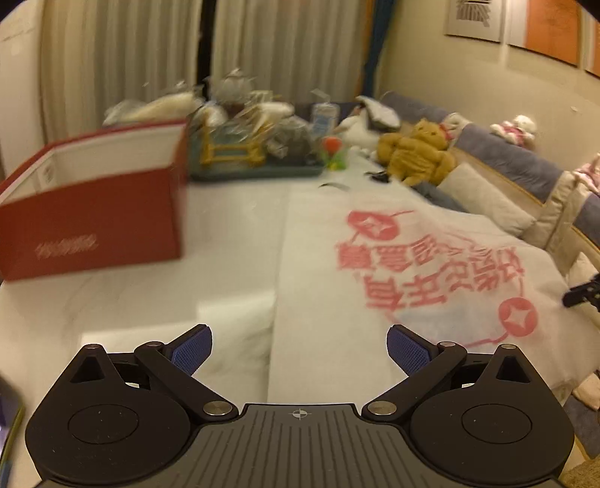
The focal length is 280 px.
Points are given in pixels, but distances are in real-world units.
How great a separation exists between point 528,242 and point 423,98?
1.317 metres

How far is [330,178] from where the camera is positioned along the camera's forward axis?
50.7 cm

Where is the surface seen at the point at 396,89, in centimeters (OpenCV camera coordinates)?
(78.8, -137.8, 188.0)

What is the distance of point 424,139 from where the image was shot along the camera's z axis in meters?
1.408

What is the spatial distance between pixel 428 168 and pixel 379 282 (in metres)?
1.383

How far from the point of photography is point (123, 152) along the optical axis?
1.290ft

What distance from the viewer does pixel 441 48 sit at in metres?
1.359

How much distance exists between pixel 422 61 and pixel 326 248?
6.889ft

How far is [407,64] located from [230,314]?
234.0 centimetres

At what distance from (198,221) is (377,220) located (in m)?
0.253

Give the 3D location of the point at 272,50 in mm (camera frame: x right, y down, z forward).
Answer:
(-209, -1601, 1720)

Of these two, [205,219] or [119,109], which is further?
[119,109]

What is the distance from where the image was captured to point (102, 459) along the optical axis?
1.35 inches

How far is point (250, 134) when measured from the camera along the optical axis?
487 millimetres

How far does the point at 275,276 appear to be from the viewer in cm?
28.3

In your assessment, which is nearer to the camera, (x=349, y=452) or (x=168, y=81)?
(x=349, y=452)

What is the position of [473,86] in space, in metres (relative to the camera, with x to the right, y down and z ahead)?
(1.091, -1.078, 1.258)

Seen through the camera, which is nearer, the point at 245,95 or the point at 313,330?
the point at 313,330

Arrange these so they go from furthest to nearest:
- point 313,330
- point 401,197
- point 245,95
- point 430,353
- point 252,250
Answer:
point 245,95
point 401,197
point 252,250
point 313,330
point 430,353

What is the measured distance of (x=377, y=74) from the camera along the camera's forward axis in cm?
202.3

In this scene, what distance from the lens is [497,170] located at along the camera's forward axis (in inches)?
42.47

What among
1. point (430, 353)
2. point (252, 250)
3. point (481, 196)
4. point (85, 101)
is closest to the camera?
point (430, 353)

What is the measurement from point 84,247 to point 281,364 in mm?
241
